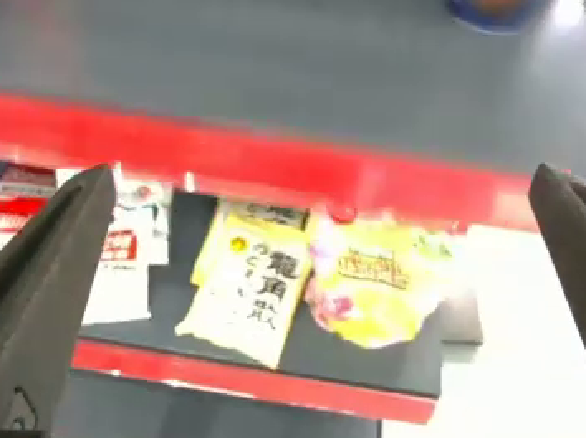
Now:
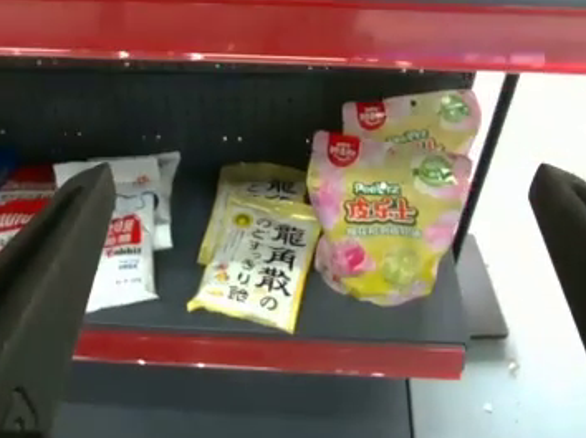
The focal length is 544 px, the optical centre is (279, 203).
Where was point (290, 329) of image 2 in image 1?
[273, 362]
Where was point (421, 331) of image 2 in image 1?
[399, 379]
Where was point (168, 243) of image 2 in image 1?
[164, 259]
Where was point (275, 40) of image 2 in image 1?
[281, 183]
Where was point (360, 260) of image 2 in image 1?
[347, 308]
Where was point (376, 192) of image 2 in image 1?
[371, 255]
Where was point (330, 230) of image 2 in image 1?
[322, 278]
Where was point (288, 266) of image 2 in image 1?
[278, 299]
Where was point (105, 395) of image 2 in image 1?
hidden
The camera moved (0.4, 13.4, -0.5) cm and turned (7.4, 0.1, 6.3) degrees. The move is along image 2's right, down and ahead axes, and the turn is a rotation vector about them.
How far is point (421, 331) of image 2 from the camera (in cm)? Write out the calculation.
Same point in image 1: (399, 379)
Lens distortion: small
With the camera's turn undone = (399, 379) rotated by (-7.4, -0.1, -6.3) degrees = (428, 445)
Disparity in y = 445 − 331 = 114 px
Pixels from centre = 445 − 203 = 242 px
Depth = (focal length × move down − pixels from centre × move ahead) / disparity = (544 × 13.4 − 242 × (-0.5)) / 114 = (7289.6 − (-121)) / 114 = 7410.6 / 114 = 65.0 cm
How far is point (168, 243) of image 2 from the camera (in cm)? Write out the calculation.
Same point in image 1: (164, 259)
Lens distortion: small
With the camera's turn undone = (164, 259) rotated by (-7.4, -0.1, -6.3) degrees = (171, 344)
Disparity in y = 344 − 243 = 101 px
Pixels from centre = 344 − 203 = 141 px
Depth = (focal length × move down − pixels from centre × move ahead) / disparity = (544 × 13.4 − 141 × (-0.5)) / 101 = (7289.6 − (-70.5)) / 101 = 7360.1 / 101 = 72.9 cm
